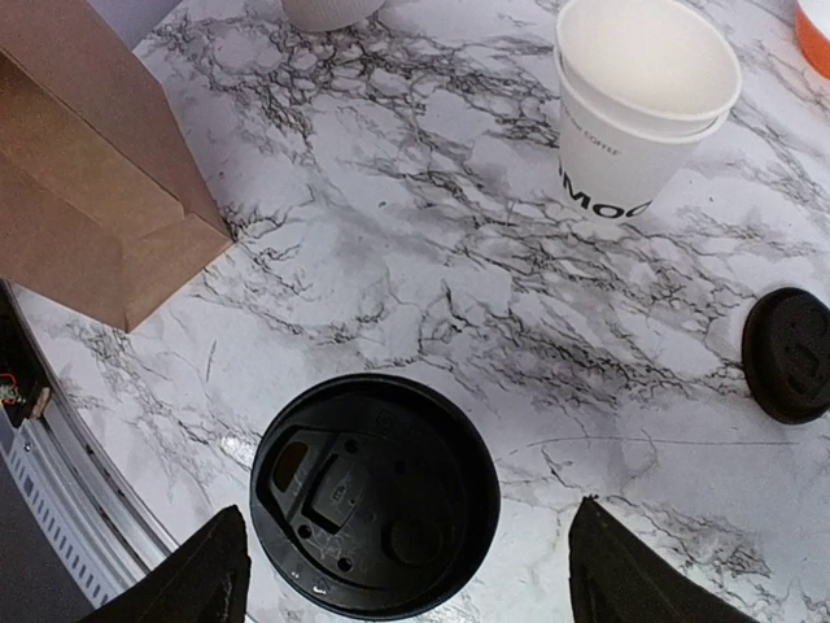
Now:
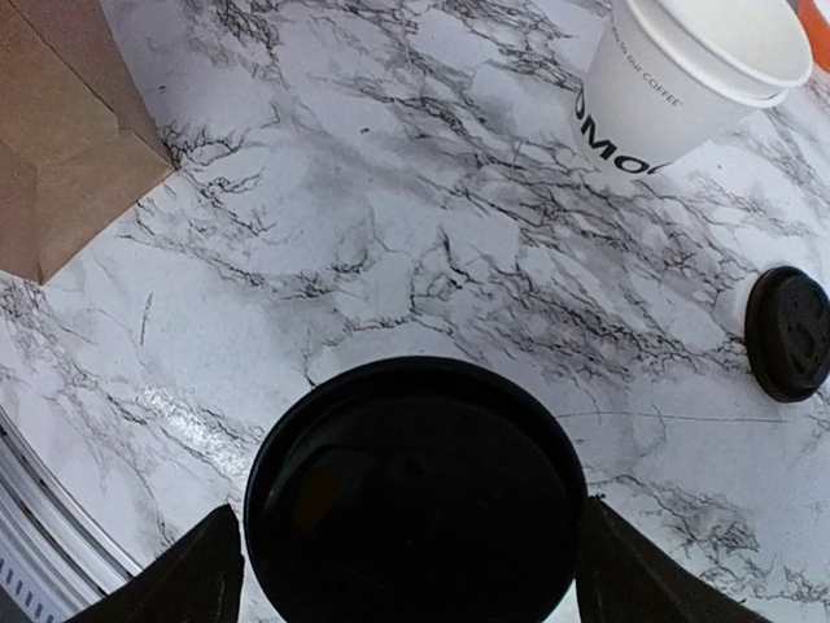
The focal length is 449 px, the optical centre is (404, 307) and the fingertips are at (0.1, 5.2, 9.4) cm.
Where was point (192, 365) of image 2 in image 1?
[246, 397]
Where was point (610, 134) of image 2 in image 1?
[581, 187]
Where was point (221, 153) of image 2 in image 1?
[269, 228]
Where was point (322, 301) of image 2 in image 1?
[348, 346]
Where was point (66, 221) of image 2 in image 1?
[147, 283]
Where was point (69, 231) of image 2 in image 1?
[150, 291]
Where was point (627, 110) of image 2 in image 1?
[585, 165]
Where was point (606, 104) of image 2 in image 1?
[571, 161]
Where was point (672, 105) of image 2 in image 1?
[614, 155]
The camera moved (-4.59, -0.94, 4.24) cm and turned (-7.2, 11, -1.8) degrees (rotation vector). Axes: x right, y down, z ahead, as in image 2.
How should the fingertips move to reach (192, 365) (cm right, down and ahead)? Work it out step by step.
In image 1: (246, 397)
Lens distortion: too large to triangulate
Depth ≈ 21.4 cm
Right of the camera ≈ -11.0 cm
Down from the camera ≈ 3.0 cm
Offset = (right, down, depth) − fingertips = (-11.0, 3.0, 21.4) − (0.1, 5.2, 9.4) = (-11.1, -2.2, 12.0) cm
Between the fingers? no
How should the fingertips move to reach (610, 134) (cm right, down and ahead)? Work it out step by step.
In image 1: (581, 187)
Lens distortion: too large to triangulate
Depth ≈ 19.8 cm
Right of the camera ≈ 10.4 cm
Down from the camera ≈ -8.7 cm
Offset = (right, down, depth) − fingertips = (10.4, -8.7, 19.8) − (0.1, 5.2, 9.4) = (10.3, -13.9, 10.4) cm
Between the fingers? no
